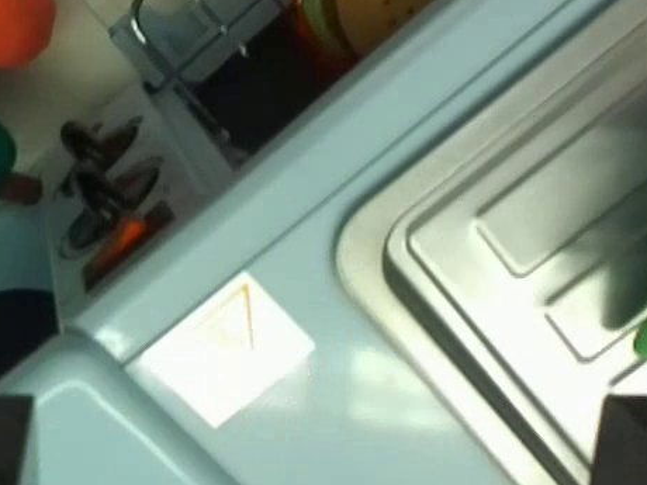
The spot at (204, 72) lies at roughly 40.7 centimetres from the camera.
The spot at (231, 40) appears at a camera distance of 40.5 centimetres.
From where the picture was taken, the spot at (540, 27) is about 26.5 centimetres away.
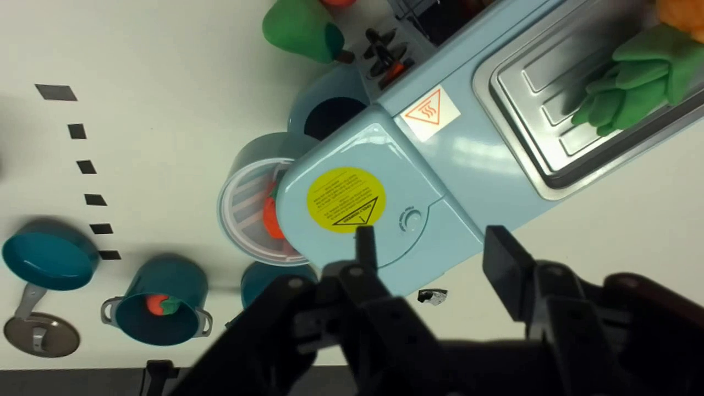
The small pale knob at pixel (412, 220) lies at roughly 34.7 centimetres from the camera.
The spot at (162, 289) appears at a camera distance of 56.6 centimetres.
From where the picture was taken, the spot at (576, 71) is about 29.8 centimetres away.
